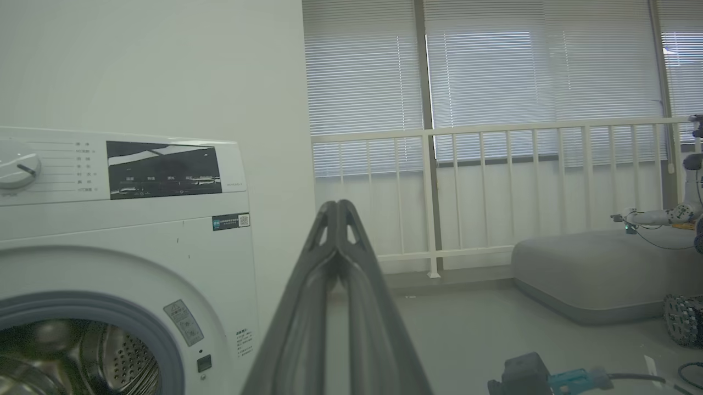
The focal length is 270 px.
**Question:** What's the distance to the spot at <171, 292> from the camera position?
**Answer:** 40.7 cm, roughly.

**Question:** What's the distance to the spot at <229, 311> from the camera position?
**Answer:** 45.6 cm, roughly.

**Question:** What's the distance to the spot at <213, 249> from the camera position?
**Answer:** 44.1 cm, roughly.

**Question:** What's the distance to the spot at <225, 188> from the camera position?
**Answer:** 46.6 cm, roughly.

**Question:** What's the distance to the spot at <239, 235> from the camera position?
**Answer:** 47.2 cm, roughly.

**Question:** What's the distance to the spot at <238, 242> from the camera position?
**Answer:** 47.0 cm, roughly.

